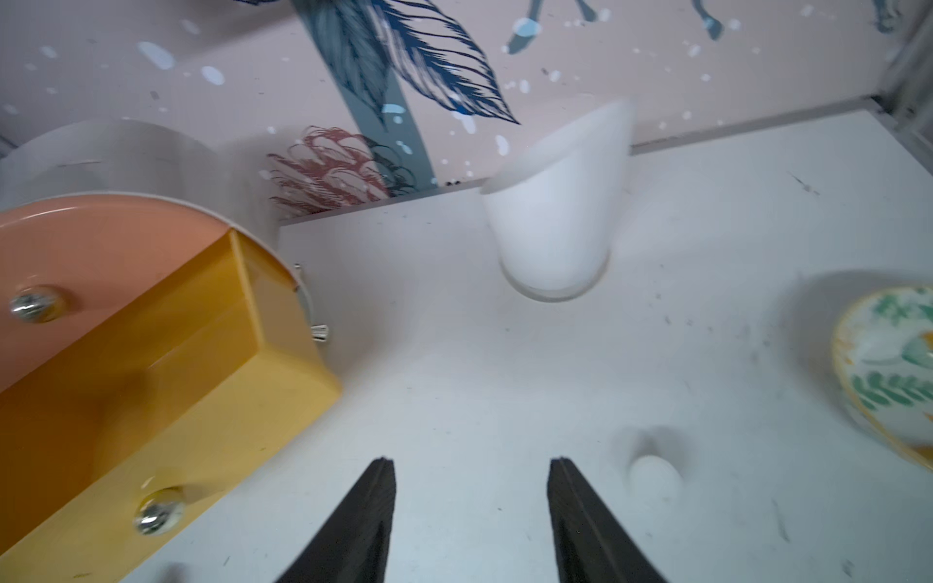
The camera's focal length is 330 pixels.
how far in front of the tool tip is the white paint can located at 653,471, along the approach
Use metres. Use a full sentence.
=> Projected onto the approach axis, the distance from the fingertips to the white paint can located at 653,471 comes to 0.086 m.
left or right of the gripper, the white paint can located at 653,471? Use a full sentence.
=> The white paint can located at 653,471 is positioned to the gripper's right.
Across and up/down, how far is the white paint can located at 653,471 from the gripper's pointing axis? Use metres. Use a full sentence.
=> In the tool frame, pointing the fingers straight at the white paint can located at 653,471 calls for a shift of 0.126 m right and 0.117 m down.
